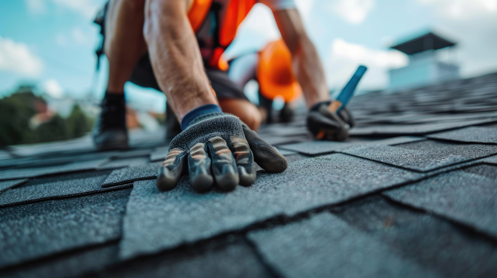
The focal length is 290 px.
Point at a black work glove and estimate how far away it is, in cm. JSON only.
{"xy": [218, 155], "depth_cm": 35.5}
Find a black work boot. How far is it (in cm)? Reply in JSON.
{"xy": [111, 124], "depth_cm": 87.4}
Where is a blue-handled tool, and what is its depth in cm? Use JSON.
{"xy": [348, 90], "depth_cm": 58.9}
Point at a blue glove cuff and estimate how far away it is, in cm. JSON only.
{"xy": [199, 113], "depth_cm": 44.0}
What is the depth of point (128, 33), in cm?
73.4
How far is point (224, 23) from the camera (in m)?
0.879
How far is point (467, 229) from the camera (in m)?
0.235
